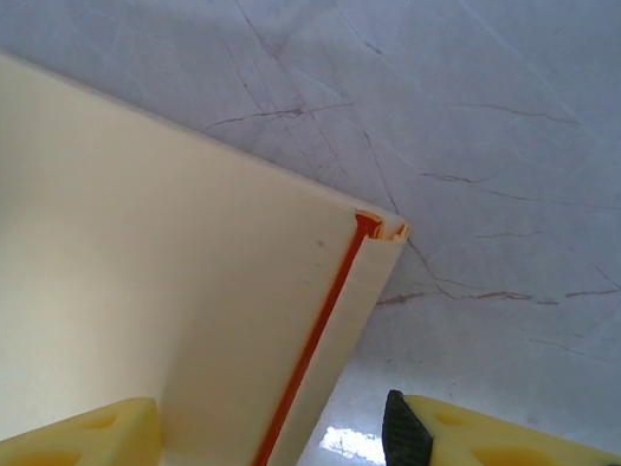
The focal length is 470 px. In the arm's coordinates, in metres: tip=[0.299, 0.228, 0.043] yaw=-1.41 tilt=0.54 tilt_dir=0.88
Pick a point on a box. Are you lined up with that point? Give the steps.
Box: pixel (96, 257)
Where the gripper would land: (313, 376)
Error right in the picture ≈ -0.065 m
Error up in the picture ≈ 0.030 m
Picture right, in the arm's axes = (cos(yaw), sin(yaw)) = (cos(-1.41), sin(-1.41)) = (0.160, -0.987)
Picture up, in the arm's axes = (-sin(yaw), cos(yaw)) = (0.987, 0.160)
Move = error right × picture right + error up × picture up = -0.065 × (0.160, -0.987) + 0.030 × (0.987, 0.160) = (0.019, 0.069) m
Goal = tip + move = (0.299, 0.228) + (0.019, 0.069) = (0.318, 0.297) m
Length of the move = √(0.019² + 0.069²) = 0.072 m
Lined up (within 0.02 m)? 0.072 ≥ 0.02, so no
